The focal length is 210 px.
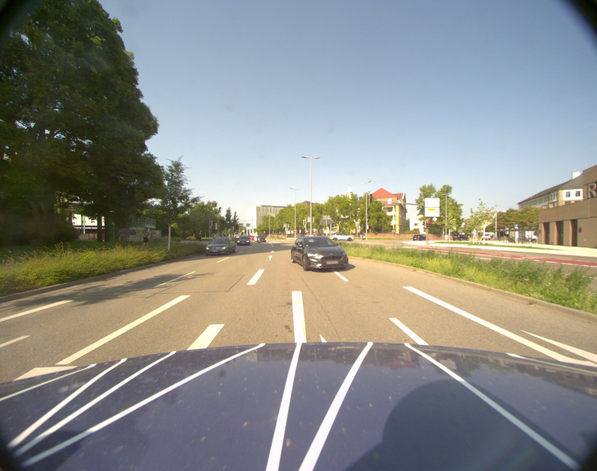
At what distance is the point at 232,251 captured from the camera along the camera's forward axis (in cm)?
1853

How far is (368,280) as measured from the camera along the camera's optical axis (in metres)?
7.23

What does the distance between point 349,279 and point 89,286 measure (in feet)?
30.3

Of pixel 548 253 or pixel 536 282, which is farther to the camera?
pixel 548 253

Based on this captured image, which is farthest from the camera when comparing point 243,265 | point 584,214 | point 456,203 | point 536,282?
point 456,203

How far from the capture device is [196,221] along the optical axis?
46851mm

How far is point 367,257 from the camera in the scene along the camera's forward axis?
11556 mm

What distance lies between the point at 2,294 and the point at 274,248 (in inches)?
801

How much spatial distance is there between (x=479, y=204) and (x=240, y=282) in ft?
102

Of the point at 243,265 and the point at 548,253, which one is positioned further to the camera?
the point at 548,253

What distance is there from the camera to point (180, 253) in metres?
14.9

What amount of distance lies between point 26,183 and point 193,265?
8817mm

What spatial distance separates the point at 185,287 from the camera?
7.04 metres

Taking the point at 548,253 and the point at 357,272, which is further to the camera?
the point at 548,253

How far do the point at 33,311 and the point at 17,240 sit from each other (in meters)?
24.3

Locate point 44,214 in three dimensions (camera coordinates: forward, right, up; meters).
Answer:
(17.34, -21.09, 1.92)

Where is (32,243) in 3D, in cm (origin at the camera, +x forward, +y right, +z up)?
(1692, -2154, -44)

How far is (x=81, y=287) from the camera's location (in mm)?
7316

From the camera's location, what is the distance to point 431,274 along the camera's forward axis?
24.2 ft

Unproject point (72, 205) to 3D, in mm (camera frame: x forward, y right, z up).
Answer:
(19684, -21366, 2988)

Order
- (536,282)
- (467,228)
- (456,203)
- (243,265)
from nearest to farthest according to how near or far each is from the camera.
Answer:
1. (536,282)
2. (243,265)
3. (467,228)
4. (456,203)

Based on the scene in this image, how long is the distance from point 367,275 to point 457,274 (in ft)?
9.18

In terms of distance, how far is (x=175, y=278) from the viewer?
8525 mm
